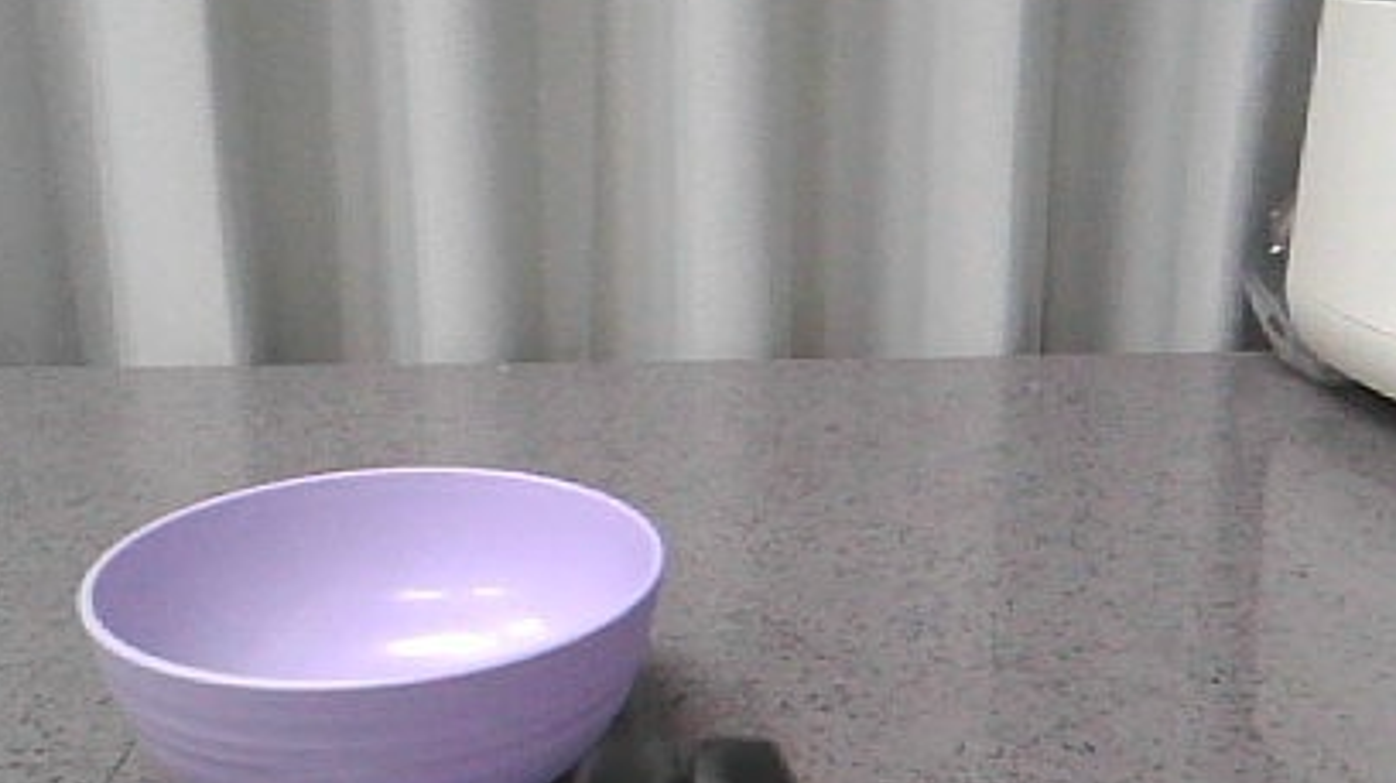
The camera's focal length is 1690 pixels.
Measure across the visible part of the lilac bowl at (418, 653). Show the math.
Physical size ≈ 11.7 cm
Edges: (97, 653), (644, 653)
Size in pixels = 644 − 97 = 547 px
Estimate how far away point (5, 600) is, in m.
0.536
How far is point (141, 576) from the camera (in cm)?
41.8
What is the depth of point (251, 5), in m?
0.775
